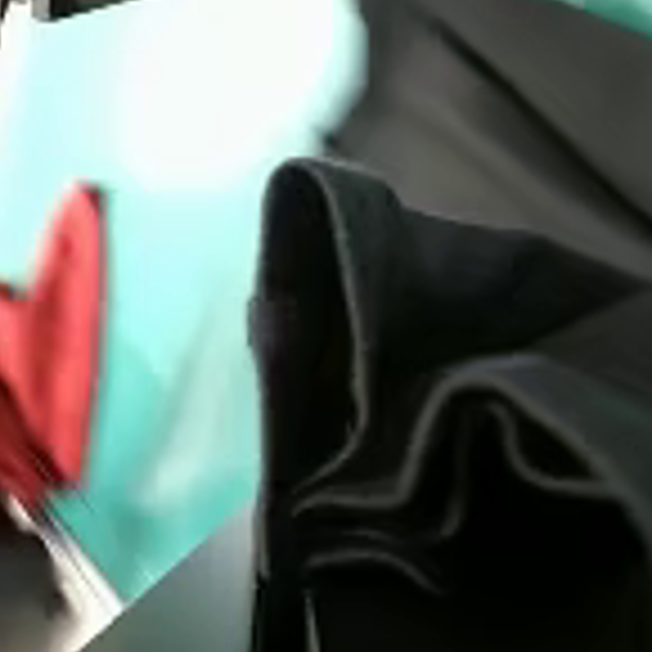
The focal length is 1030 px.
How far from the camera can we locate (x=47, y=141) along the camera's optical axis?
2.307ft

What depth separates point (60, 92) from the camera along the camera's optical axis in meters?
0.691

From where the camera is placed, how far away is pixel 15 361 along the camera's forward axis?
72.1 cm

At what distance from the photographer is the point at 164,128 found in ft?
2.028

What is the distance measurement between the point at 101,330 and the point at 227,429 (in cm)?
13.2

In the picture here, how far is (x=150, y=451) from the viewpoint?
2.111 ft

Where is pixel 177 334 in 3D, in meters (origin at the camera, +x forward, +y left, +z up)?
(0.620, 0.090, -0.005)

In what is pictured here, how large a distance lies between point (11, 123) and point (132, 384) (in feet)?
0.742

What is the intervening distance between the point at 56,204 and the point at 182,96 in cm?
14.7

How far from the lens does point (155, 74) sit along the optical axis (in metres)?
0.623

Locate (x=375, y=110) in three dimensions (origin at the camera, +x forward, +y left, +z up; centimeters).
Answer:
(50.3, -2.3, 10.4)

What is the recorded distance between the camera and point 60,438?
2.299ft

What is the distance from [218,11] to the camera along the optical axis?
1.909 ft

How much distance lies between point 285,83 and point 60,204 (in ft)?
0.731

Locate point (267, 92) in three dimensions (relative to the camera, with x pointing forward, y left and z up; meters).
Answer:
(0.557, 0.032, 0.126)

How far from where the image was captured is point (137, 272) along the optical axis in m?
0.643

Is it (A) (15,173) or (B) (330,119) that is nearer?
(B) (330,119)

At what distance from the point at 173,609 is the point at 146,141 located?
0.539m

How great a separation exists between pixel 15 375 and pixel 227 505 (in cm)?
21.8
